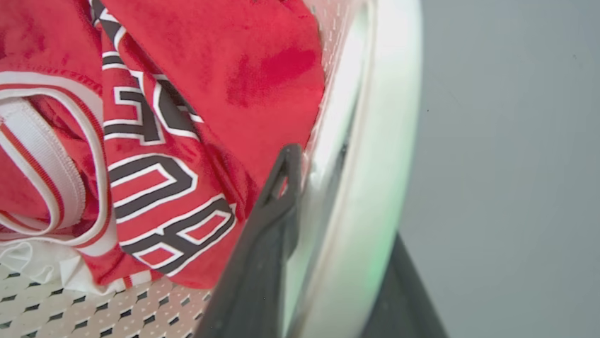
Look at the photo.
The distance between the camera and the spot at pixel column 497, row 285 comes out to 41.5 cm.
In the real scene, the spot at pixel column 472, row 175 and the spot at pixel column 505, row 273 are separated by 12.2 cm, point to point.
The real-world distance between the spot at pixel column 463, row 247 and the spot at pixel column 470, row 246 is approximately 1.0 cm.
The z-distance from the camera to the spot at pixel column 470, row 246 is 41.7 cm.
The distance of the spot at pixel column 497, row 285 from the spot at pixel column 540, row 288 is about 5.4 cm.
